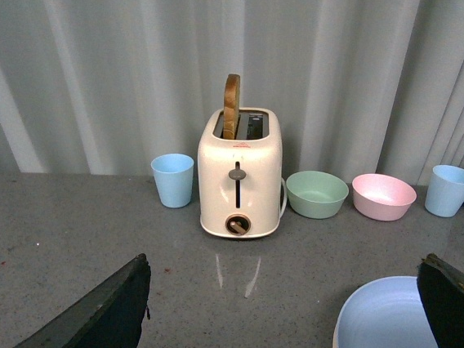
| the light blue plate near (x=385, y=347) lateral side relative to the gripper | Right |
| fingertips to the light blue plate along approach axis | 16.2 cm |
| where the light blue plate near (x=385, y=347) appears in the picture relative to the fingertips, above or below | Below |
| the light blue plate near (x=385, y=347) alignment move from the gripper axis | 14.6 cm right, then 27.1 cm down |
